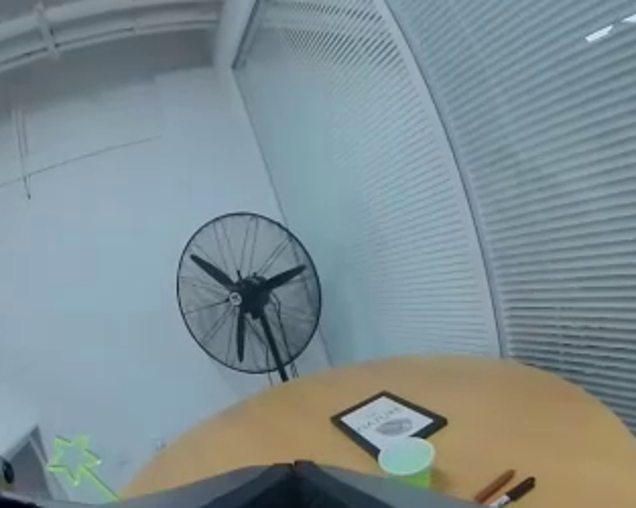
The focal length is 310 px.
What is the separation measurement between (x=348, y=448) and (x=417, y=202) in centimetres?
70.8

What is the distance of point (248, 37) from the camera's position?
1488 millimetres

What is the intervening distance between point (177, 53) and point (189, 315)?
5.855ft

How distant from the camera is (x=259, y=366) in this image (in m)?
1.460

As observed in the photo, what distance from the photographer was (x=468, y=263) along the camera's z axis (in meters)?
0.817

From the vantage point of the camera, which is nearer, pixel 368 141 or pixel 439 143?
pixel 439 143

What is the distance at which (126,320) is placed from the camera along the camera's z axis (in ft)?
4.841

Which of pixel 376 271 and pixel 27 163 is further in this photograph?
pixel 27 163

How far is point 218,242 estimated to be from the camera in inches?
55.57

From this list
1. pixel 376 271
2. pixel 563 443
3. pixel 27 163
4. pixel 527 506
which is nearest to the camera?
pixel 527 506

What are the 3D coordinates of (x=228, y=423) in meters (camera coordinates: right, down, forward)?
(-0.241, 0.454, 0.727)

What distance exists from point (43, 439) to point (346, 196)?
2063 mm

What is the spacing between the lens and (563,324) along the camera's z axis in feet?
2.004

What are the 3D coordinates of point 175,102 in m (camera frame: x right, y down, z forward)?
(-0.871, -0.987, 1.795)

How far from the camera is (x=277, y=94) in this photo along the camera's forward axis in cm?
142.5

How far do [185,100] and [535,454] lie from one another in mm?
2260

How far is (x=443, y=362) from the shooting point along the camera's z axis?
0.754 m
